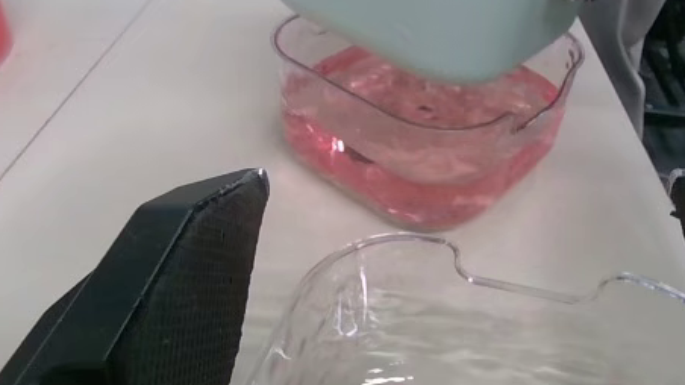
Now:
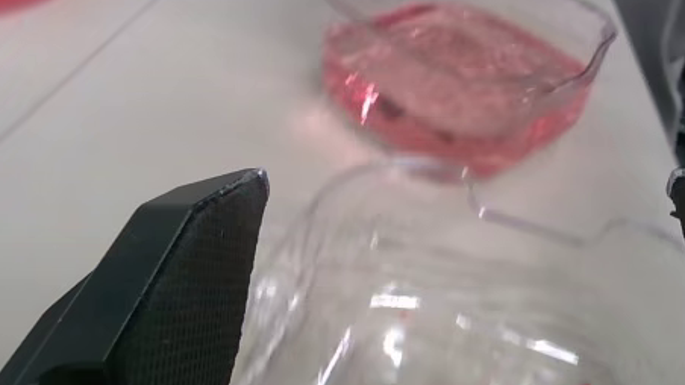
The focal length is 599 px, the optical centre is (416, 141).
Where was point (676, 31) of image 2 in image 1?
[631, 17]
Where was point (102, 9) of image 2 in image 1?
[42, 80]
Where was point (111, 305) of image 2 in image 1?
on the gripper
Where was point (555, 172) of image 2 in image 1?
[537, 202]
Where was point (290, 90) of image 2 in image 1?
[252, 147]
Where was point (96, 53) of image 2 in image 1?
[40, 131]
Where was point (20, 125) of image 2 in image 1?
out of view
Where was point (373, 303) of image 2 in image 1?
[366, 383]
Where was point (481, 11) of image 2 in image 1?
hidden
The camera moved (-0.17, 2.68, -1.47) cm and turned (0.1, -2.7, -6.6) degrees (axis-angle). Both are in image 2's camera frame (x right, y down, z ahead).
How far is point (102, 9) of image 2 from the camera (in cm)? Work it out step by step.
In image 1: (42, 80)
Lens distortion: small
Corrected for the turn = (42, 80) rotated by (-0.1, 2.7, 6.6) degrees = (89, 43)
Parallax in y = 43 - 9 = 34 px
Pixels from centre = 43 - 141 = -98 px
Depth = (focal length * move down - pixels from centre * move ahead) / parallax = (599 * 2.68 - (-98) * (-1.47)) / 34 = (1605.32 - 144.06) / 34 = 1461.26 / 34 = 43.0 cm
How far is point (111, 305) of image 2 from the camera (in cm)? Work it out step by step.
In image 1: it moves with the camera, so can't triangulate
Depth by eye ~ 6.0 cm
